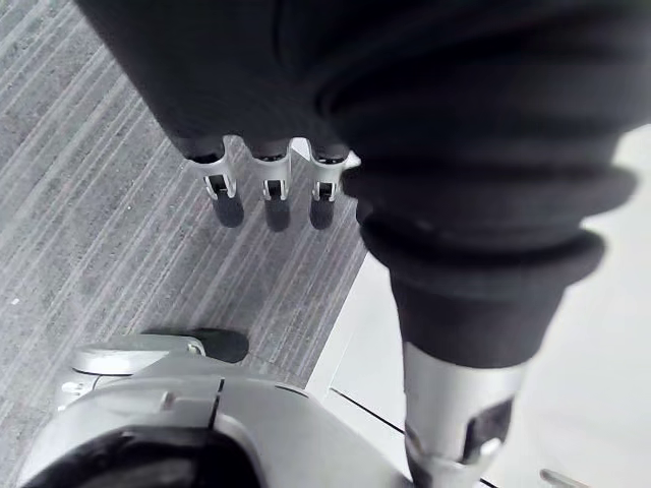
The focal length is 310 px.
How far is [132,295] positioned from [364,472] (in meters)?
0.542

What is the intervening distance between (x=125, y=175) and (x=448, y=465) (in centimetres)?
58.7

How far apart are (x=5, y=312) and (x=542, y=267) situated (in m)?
0.685

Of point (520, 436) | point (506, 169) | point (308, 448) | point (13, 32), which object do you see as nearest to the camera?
point (506, 169)

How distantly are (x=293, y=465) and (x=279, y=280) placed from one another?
52.1 cm

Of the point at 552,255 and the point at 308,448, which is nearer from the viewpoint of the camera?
the point at 552,255

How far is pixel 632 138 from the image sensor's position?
330mm

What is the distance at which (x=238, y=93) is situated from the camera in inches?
2.73

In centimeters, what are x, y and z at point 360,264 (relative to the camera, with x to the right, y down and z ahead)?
(5.5, 3.5, 66.5)

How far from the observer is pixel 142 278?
20.04 inches

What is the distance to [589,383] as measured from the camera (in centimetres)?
26.0

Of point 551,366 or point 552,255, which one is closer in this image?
point 552,255

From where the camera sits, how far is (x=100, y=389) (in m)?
0.113

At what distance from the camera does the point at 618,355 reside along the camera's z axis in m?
0.253

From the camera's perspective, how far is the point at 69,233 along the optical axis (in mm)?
493

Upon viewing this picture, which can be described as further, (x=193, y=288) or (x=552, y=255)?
(x=193, y=288)

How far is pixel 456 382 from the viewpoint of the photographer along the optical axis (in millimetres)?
72

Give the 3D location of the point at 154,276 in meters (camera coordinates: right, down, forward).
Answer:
(-0.300, 0.046, 0.512)

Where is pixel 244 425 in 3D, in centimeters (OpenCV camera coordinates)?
(-2.5, 4.9, 8.5)

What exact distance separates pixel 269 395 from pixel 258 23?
99mm

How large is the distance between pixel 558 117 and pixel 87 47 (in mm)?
702

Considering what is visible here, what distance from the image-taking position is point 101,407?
9.4 cm

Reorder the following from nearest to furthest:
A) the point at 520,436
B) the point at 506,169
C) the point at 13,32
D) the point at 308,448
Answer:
the point at 506,169 < the point at 308,448 < the point at 520,436 < the point at 13,32
